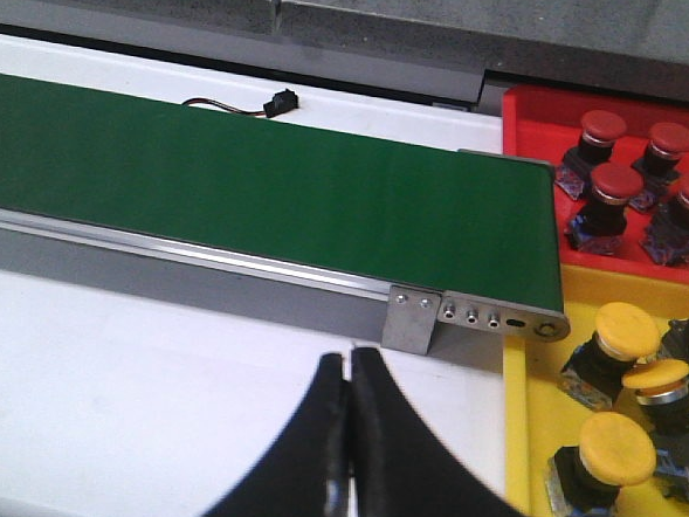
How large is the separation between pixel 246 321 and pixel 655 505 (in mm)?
289

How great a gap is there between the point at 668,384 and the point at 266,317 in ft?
0.87

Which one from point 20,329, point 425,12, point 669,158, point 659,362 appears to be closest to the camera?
point 659,362

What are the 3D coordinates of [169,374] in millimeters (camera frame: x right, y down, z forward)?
(-120, 79, 397)

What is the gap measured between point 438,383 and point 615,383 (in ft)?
0.37

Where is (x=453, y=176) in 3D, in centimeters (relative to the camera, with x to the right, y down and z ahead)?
(8.5, -6.4, 44.6)

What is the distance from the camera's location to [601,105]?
591 millimetres

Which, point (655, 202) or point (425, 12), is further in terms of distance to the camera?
point (425, 12)

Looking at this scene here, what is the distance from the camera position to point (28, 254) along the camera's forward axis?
1.516 ft

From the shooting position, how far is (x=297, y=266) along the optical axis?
0.38 metres

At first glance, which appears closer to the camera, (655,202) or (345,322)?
(345,322)

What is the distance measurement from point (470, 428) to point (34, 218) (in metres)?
0.33

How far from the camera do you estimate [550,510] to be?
34.6cm

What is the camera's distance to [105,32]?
662 millimetres

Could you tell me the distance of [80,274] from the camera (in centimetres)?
45.2

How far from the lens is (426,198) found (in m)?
0.43

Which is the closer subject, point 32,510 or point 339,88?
point 32,510

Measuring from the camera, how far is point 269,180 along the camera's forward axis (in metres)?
0.43

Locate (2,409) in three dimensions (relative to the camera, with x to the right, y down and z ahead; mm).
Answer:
(-219, 97, 376)

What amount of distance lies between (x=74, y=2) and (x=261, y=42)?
8.23 inches

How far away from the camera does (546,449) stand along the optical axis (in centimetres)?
37.3

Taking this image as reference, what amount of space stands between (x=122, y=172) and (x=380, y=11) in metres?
0.31

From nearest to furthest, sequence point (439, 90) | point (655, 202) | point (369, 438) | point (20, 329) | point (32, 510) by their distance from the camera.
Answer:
1. point (369, 438)
2. point (32, 510)
3. point (20, 329)
4. point (655, 202)
5. point (439, 90)
